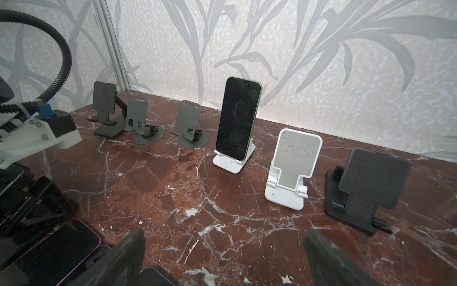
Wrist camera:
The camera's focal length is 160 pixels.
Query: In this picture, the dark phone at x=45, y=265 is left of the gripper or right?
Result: In the photo, the dark phone at x=45, y=265 is found to the left of the gripper.
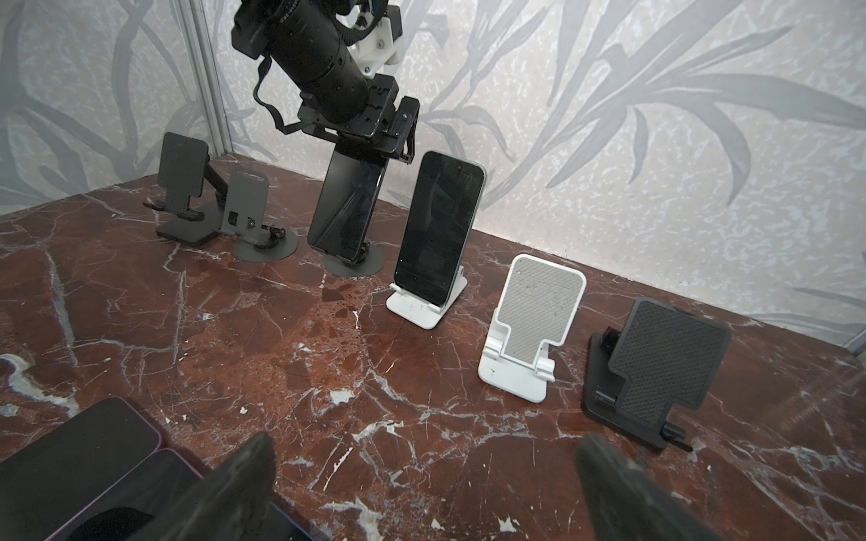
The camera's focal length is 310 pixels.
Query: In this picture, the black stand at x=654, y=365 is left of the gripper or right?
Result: In the photo, the black stand at x=654, y=365 is found to the right of the gripper.
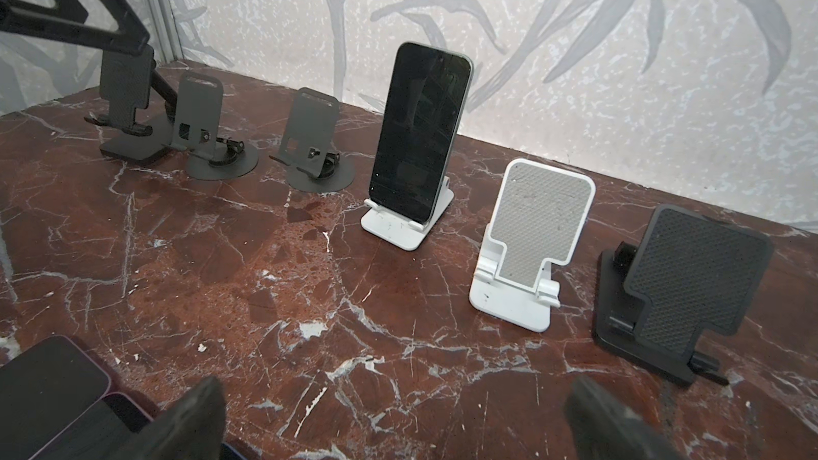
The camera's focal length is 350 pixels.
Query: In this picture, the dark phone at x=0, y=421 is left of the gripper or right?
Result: In the photo, the dark phone at x=0, y=421 is found to the left of the gripper.
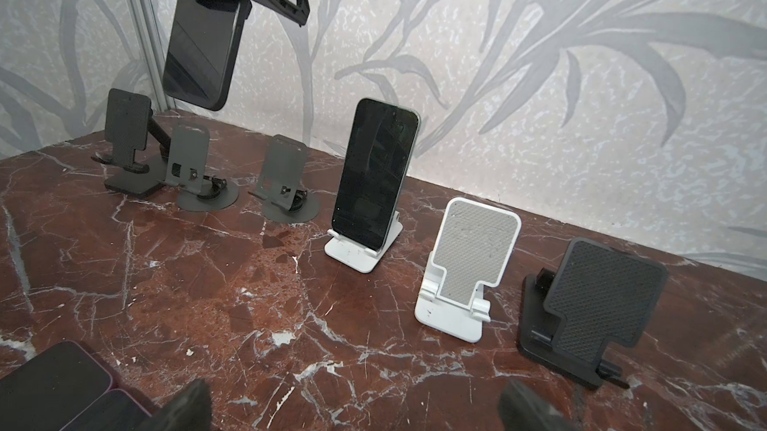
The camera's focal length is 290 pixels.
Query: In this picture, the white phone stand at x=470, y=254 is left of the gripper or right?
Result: In the photo, the white phone stand at x=470, y=254 is found to the right of the gripper.
